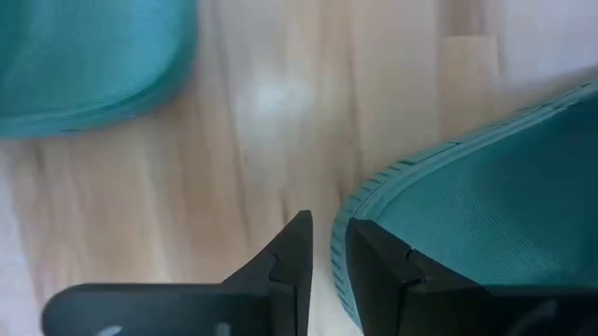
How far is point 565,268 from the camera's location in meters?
0.152

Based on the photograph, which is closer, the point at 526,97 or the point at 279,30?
the point at 279,30

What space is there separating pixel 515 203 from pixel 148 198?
16.3 centimetres

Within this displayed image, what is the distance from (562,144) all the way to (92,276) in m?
0.211

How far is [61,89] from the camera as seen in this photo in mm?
82

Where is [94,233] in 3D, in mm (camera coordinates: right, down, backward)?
(-75, 24, -110)

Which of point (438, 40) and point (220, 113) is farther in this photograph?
point (438, 40)

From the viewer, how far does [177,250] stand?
0.119 meters

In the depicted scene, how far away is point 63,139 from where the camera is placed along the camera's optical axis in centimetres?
10.5

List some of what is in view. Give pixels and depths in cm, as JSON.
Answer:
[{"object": "teal slide", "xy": [486, 195], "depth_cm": 13.8}]

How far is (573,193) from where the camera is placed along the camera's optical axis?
0.150 metres

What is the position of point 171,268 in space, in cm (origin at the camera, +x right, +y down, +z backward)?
(-5.0, 3.9, -11.9)

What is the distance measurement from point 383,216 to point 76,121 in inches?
4.38

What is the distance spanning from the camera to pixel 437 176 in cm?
13.0

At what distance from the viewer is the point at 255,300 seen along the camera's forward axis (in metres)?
0.035

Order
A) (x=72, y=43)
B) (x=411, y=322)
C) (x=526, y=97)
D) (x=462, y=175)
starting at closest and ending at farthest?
(x=411, y=322)
(x=72, y=43)
(x=462, y=175)
(x=526, y=97)

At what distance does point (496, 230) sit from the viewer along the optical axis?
0.141 meters

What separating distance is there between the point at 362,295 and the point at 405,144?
8.2cm
